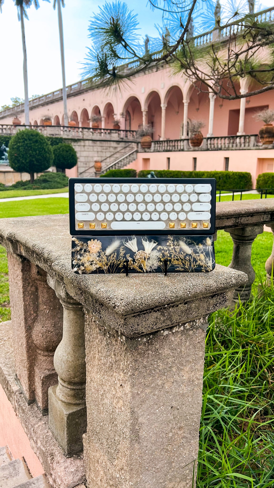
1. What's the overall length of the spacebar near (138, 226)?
It measures roughly 0.116 m.
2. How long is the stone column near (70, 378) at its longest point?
Roughly 0.426 m.
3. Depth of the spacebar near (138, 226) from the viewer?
Roughly 1.016 m.
